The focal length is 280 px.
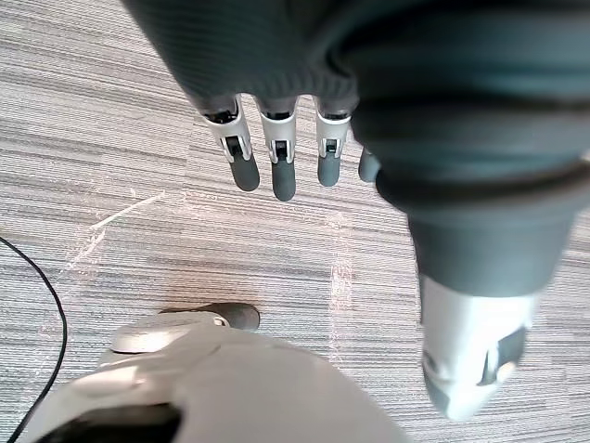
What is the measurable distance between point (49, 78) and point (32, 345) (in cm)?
48.1

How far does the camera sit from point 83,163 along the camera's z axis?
531 mm

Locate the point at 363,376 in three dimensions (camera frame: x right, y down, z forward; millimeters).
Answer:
(142, 322, 568)

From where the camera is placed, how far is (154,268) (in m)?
0.52

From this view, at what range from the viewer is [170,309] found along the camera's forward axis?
516 mm

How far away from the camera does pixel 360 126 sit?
6.4 centimetres

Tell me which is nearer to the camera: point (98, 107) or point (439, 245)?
point (439, 245)

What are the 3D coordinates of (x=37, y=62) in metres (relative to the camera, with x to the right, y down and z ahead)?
(-0.487, -0.300, 0.546)

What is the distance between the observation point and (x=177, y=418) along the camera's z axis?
0.11 meters

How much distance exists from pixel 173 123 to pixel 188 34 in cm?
57.5

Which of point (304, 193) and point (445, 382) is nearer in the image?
point (445, 382)

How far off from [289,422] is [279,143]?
12.9 centimetres

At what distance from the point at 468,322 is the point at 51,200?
0.65 meters

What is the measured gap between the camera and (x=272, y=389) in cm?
12.4

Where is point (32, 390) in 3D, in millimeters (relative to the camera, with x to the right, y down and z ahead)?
(-430, 277, 455)

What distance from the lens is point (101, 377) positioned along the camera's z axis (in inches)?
5.54

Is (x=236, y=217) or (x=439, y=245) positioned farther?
(x=236, y=217)

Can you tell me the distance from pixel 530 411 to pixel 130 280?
37.47 inches

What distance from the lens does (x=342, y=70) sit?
0.07 metres

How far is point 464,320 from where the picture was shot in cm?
6.9

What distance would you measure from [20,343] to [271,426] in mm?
586
